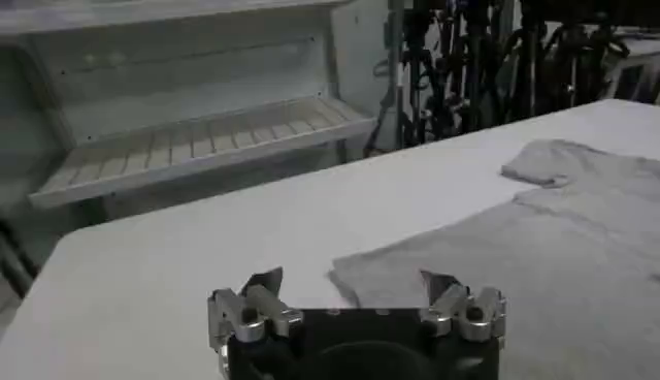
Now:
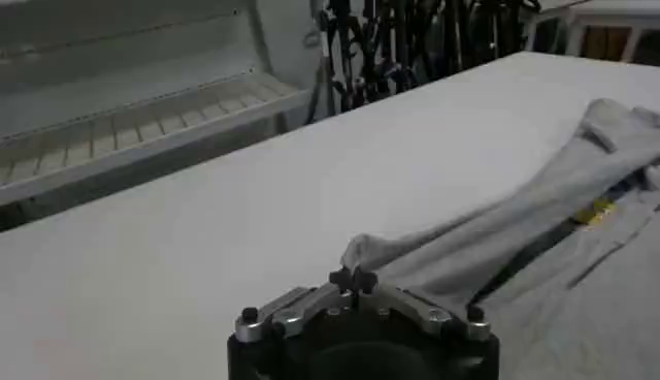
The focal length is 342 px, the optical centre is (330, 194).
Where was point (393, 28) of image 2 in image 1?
[465, 64]
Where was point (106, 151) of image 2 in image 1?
[184, 158]
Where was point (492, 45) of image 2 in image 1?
[570, 88]
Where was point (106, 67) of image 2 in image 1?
[192, 81]
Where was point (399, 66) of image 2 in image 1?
[467, 102]
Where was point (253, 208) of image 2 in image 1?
[328, 231]
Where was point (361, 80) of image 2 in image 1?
[427, 112]
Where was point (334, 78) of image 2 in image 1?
[403, 109]
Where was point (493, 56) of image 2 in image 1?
[570, 99]
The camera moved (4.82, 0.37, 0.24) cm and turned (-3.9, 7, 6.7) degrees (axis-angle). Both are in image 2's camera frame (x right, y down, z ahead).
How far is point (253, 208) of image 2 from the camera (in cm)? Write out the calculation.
Same point in image 1: (328, 231)
Lens distortion: small
Without the rotation = (328, 231) rotated by (3.9, -7, -6.7) degrees = (289, 210)
Shift in x = 289 - 253 = 36 px
Pixels from centre = 289 - 330 = -41 px
Depth = (focal length * move right - pixels from centre * move ahead) / shift = (342 * 4.82 - (-41) * 0.24) / 36 = (1648.44 - (-9.84)) / 36 = 1658.28 / 36 = 46.1 cm
